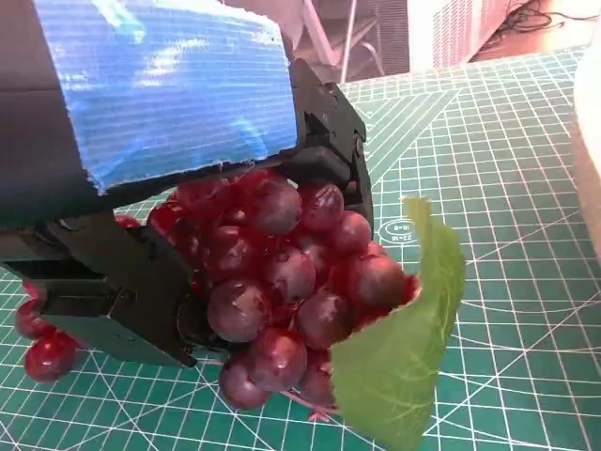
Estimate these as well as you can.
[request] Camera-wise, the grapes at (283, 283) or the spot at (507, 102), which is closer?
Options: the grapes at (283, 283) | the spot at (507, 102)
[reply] the grapes at (283, 283)
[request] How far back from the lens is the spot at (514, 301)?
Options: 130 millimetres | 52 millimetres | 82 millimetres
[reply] 130 millimetres
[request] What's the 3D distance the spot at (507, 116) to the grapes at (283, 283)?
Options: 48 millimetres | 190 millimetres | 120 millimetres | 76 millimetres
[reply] 190 millimetres
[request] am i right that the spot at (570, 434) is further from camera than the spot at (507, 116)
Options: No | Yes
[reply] No
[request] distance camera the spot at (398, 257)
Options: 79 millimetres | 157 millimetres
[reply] 157 millimetres
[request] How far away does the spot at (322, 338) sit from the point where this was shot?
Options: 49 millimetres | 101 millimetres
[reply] 101 millimetres
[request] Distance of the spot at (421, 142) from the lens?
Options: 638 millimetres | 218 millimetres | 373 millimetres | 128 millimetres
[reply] 218 millimetres
